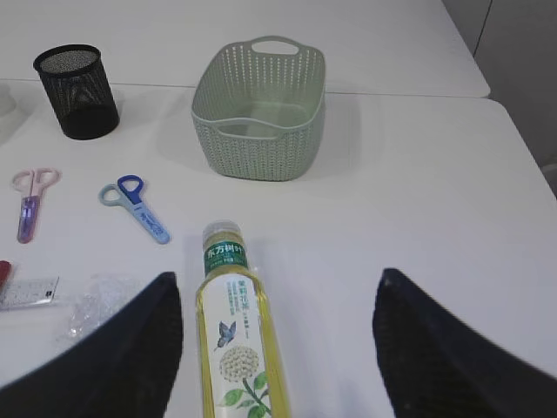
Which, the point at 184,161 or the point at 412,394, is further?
the point at 184,161

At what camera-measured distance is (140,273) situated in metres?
0.44

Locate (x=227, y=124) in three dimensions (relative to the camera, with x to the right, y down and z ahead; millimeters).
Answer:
(-58, -74, 470)

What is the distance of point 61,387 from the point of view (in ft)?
0.22

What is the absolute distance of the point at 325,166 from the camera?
0.56 meters

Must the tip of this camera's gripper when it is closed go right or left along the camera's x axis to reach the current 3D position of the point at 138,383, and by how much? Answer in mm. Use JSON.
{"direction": "left", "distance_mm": 27}

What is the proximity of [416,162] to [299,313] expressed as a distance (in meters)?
0.27

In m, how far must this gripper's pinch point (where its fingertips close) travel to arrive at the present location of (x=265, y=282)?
0.32

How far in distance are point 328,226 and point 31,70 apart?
0.62m

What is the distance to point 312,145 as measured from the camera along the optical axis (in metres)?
0.51

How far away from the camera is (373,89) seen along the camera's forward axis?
699 mm

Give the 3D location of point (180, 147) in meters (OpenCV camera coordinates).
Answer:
(-0.139, -0.062, 0.594)

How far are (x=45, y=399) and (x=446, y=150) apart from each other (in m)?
0.59

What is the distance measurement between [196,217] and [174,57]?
0.41 metres

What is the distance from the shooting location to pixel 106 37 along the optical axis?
2.807ft

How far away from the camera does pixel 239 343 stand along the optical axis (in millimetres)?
318

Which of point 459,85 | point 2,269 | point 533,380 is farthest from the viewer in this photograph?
point 459,85

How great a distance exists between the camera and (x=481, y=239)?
469 mm

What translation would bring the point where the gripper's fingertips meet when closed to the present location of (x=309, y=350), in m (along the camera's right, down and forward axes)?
(0.027, 0.115, 0.259)

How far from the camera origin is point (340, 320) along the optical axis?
400mm

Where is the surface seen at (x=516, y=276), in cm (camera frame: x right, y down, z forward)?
(23.8, 8.5, 43.4)

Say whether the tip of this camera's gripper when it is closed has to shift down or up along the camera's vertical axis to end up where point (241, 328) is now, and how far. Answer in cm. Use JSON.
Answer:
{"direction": "down", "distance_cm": 7.9}

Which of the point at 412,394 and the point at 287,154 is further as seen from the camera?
the point at 287,154

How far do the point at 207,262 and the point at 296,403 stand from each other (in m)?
0.14

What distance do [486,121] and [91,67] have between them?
1.812 ft

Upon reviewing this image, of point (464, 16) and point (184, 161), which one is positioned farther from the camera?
point (464, 16)

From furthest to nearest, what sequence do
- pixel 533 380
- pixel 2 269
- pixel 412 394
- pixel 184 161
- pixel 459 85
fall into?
1. pixel 459 85
2. pixel 184 161
3. pixel 2 269
4. pixel 412 394
5. pixel 533 380
